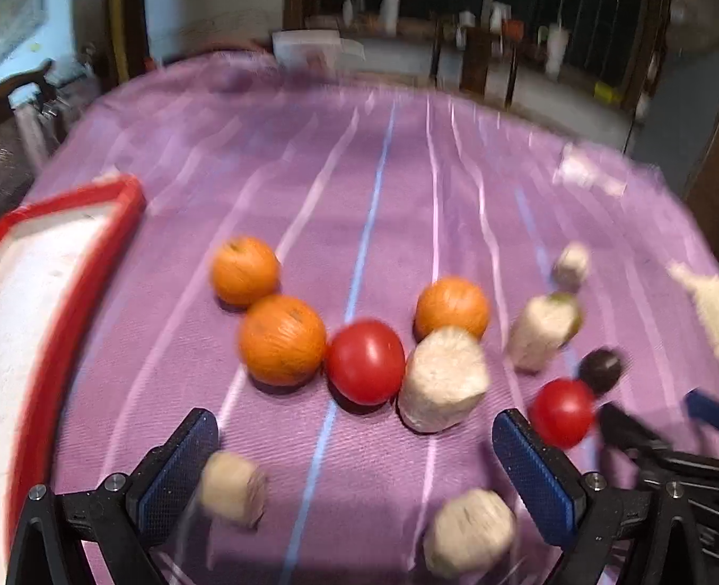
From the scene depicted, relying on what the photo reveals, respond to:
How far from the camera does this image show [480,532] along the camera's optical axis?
6.9cm

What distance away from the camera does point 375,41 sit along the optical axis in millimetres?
1181

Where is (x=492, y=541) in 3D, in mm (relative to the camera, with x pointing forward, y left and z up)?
(66, -38, -69)

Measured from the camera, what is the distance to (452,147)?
30.5 centimetres

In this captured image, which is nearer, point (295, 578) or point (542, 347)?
point (295, 578)

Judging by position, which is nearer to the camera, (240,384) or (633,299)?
(240,384)

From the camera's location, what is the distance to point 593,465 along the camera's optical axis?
0.109 meters

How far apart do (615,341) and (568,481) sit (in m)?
0.150

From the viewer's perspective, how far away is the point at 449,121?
373 millimetres

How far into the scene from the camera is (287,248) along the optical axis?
0.186 meters

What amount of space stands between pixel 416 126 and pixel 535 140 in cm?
21.9

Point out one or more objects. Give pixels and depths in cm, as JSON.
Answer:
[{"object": "red-rimmed white tray", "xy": [87, 277], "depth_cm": 13.0}]

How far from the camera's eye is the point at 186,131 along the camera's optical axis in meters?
0.279

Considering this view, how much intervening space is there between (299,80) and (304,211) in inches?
12.94

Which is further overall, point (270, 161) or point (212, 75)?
point (212, 75)

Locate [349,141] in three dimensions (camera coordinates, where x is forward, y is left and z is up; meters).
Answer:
(0.298, 0.010, 0.149)

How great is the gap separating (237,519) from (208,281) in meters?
0.123

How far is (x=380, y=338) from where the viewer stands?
12.0 centimetres
